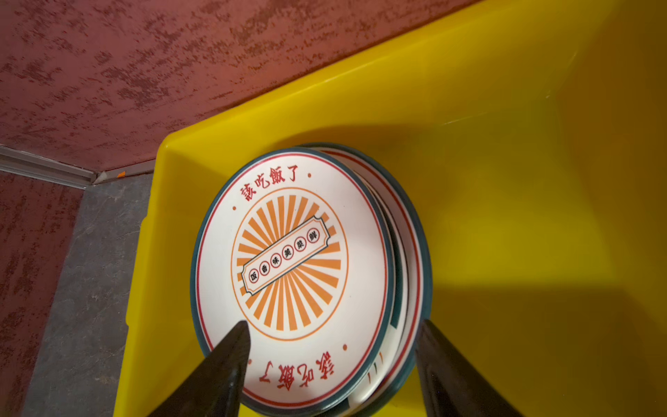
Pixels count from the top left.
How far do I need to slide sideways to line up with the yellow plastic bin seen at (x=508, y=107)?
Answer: 15 cm right
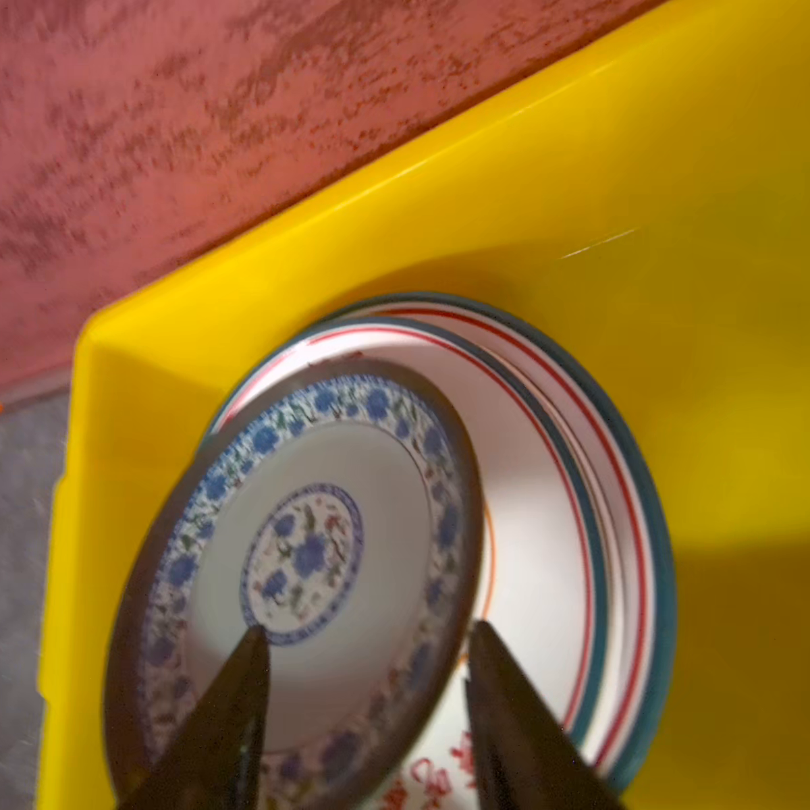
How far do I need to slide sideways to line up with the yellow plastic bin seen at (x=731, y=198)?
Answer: 16 cm right
